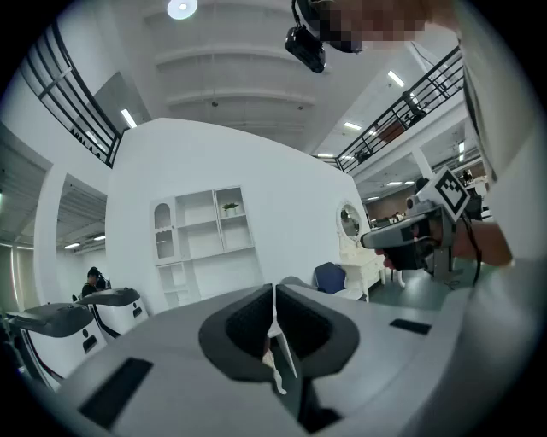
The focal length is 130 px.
Looking at the surface at (326,247) and the surface at (364,165), the camera sits closer to the surface at (326,247).
Seen from the camera, of the surface at (284,106) and the surface at (339,212) the further one is the surface at (284,106).
Depth comparison of the surface at (344,229) and the surface at (319,112): the farther is the surface at (319,112).
The 3D distance between the surface at (344,229) and the surface at (190,144) comes to 2.71 meters.
In this image, the depth of the surface at (190,144) is roughly 1.60 meters.
The real-world distance between the surface at (339,212) and the surface at (284,106) is approximately 4.93 meters.
The surface at (319,112) and the surface at (326,247) sit about 5.67 meters from each other.
